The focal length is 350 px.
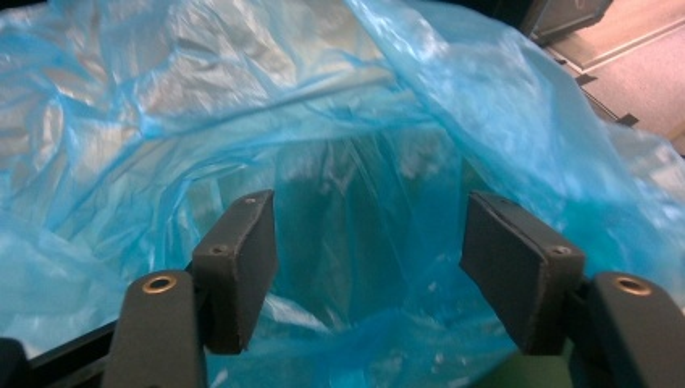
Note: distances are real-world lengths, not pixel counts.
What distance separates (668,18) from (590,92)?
0.81 metres

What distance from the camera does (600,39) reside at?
1.66m

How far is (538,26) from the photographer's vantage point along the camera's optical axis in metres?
1.45

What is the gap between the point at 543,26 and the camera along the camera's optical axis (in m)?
1.47

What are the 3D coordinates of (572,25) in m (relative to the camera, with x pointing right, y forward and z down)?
(1.025, 1.546, -0.748)

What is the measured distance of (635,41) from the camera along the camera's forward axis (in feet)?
5.46

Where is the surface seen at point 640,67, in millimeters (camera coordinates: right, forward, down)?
(1343, 1567, -569)

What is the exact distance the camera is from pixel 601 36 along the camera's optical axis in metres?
1.68

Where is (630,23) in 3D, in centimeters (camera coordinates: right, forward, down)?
(144.1, 174.0, -84.9)

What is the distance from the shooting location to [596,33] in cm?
168.3

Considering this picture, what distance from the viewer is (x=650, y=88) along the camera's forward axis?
149.9 cm

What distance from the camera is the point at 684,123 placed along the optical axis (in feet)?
4.32

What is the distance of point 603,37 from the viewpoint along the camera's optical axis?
1665mm
